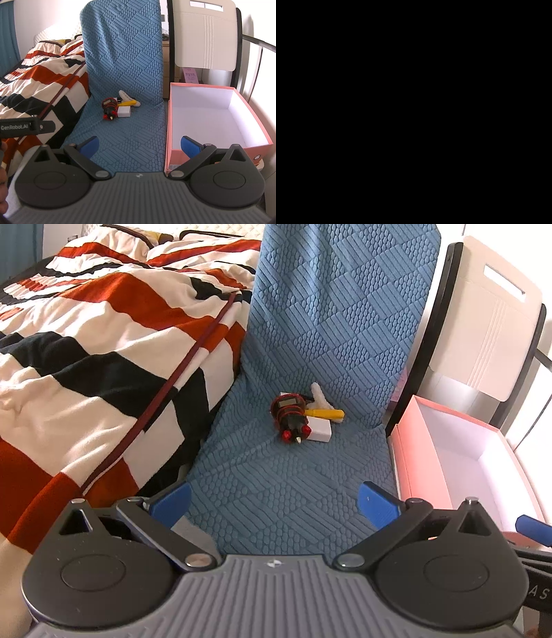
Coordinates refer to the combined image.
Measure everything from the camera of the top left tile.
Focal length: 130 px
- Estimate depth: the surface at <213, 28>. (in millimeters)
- That's 389 mm.
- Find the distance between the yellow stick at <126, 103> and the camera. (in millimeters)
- 564 mm, roughly.
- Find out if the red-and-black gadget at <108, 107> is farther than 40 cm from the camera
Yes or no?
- yes
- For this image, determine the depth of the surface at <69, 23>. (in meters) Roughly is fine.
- Roughly 1.27 m.
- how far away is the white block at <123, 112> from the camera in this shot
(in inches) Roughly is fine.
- Maybe 21 in.
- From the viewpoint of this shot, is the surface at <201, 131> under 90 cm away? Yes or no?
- yes
